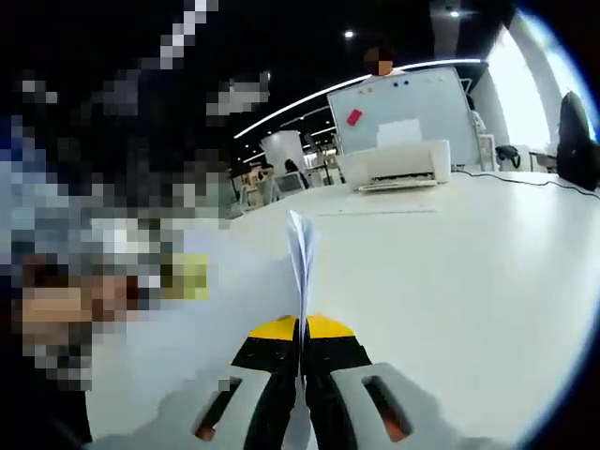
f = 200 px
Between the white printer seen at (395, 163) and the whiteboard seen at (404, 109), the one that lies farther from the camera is the whiteboard.
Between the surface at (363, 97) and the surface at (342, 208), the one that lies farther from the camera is the surface at (363, 97).
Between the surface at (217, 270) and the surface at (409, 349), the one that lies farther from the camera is the surface at (217, 270).
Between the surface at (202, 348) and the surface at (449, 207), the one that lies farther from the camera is the surface at (449, 207).
